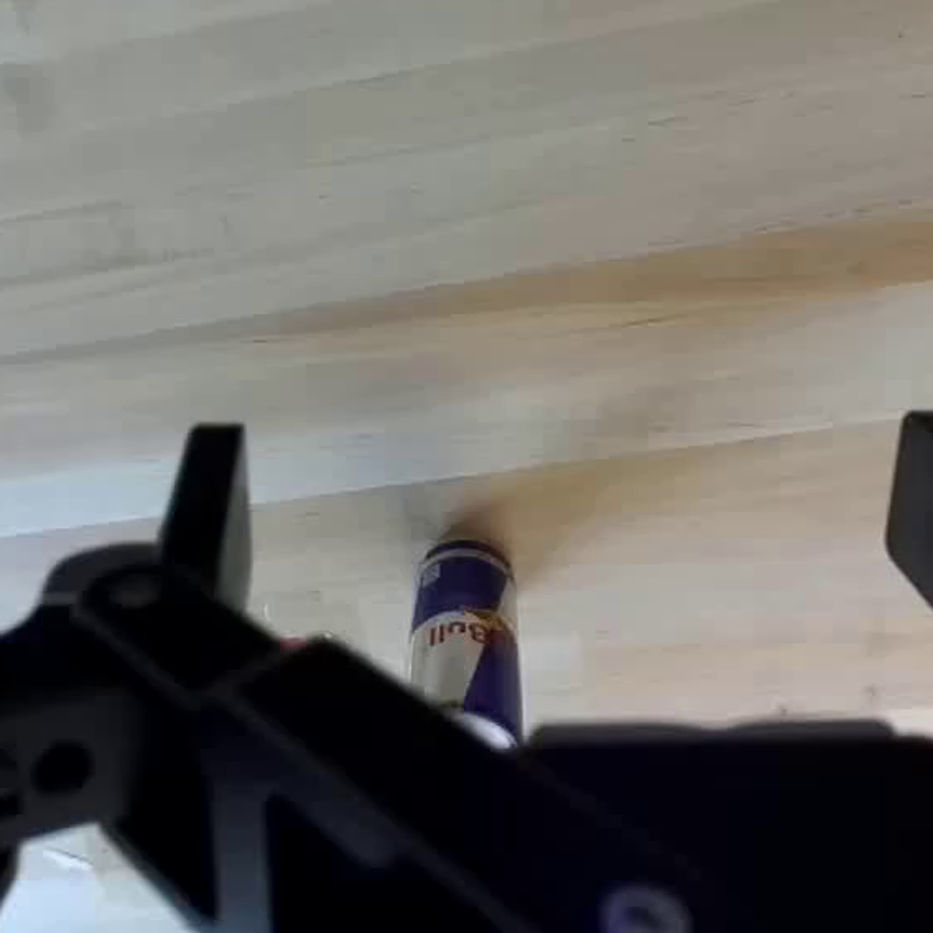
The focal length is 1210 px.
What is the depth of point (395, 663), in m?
0.647
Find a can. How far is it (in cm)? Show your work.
Position in the image: (464, 622)
Endpoints: (409, 636), (517, 630)
Span in the image = √((517 − 409)² + (636 − 630)²) = 108 px
Actual span ≈ 5.2 cm
Depth = focal length × actual span ÷ span in the image = 1210 × 5.2 ÷ 108 = 58.3 cm
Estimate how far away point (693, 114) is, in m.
0.522
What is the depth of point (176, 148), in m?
0.554
